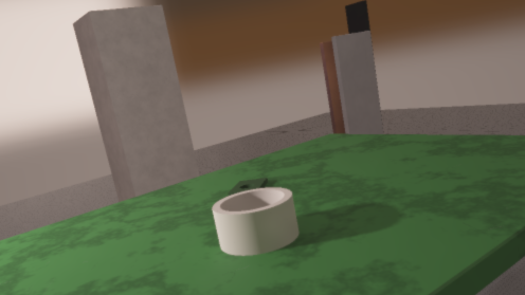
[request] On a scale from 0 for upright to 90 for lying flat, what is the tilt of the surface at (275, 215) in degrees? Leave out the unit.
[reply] 0
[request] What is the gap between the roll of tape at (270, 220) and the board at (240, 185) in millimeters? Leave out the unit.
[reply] 148
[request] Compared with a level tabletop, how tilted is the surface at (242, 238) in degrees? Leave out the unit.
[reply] 90
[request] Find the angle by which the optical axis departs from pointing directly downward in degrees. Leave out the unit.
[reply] 80
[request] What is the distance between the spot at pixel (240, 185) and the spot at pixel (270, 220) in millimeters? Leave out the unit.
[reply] 289
